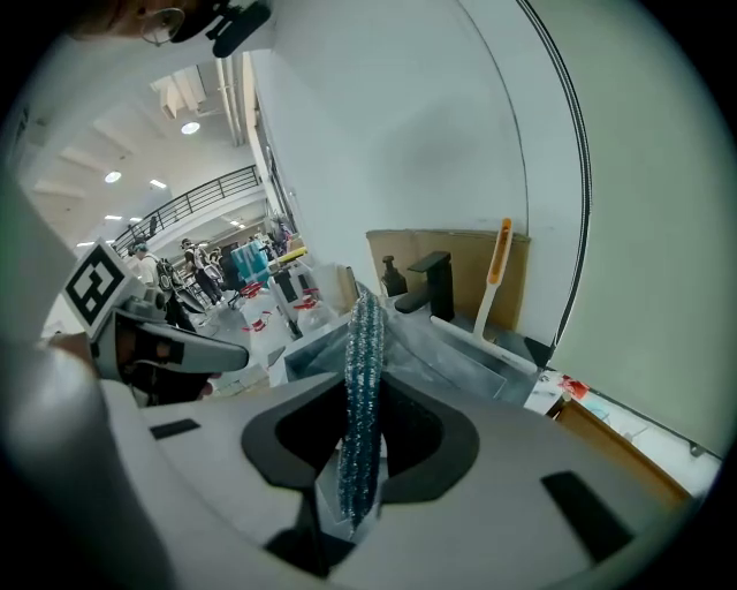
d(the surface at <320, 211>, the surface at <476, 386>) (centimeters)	131.3
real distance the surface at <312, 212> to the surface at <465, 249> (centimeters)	134.9
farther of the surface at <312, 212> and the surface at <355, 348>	surface at <312, 212>
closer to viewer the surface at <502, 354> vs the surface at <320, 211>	surface at <502, 354>
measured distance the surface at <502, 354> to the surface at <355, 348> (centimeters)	31.2
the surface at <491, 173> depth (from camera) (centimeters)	25.8
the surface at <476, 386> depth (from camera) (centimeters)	30.6
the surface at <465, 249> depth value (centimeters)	36.2
